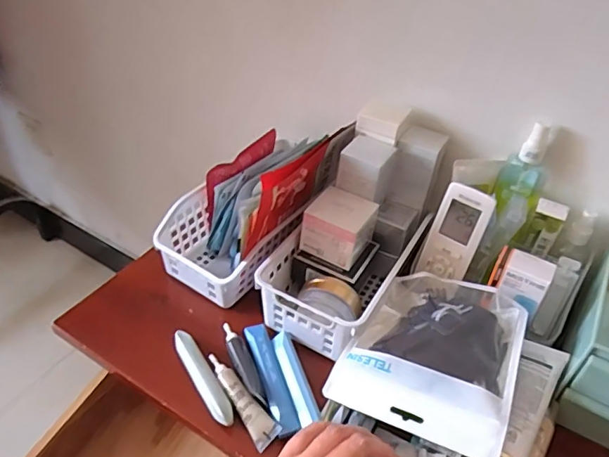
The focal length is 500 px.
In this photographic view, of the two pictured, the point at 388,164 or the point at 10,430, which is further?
the point at 10,430

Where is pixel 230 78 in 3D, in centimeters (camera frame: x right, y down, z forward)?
(-17.8, -36.1, 120.8)

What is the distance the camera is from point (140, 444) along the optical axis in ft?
1.89

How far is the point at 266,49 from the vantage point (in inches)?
46.52

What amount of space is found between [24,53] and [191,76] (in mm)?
342

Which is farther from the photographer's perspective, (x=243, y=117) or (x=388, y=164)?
(x=243, y=117)

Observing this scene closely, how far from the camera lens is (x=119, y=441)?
0.58m

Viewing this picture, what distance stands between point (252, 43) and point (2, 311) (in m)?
0.92

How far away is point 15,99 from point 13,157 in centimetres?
20.6

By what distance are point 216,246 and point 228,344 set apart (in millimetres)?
141

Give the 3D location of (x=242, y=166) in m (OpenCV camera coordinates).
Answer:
(-0.077, -0.077, 0.619)

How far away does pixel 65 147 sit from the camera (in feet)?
3.73

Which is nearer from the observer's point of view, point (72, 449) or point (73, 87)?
point (72, 449)

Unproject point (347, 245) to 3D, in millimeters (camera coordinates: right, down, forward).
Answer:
(46, 17, 532)

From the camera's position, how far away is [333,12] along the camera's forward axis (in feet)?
3.72

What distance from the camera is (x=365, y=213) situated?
1.778ft

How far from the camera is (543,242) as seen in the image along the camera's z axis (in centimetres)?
55.1

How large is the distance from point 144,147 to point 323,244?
0.80 meters

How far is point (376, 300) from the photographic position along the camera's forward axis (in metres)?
0.50

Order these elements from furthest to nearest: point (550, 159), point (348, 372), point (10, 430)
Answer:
point (10, 430) → point (550, 159) → point (348, 372)

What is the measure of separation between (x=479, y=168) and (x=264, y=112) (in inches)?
30.11

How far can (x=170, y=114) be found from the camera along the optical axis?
1.19 m

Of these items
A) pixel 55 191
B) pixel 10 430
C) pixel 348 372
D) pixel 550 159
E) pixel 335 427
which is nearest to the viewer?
pixel 335 427
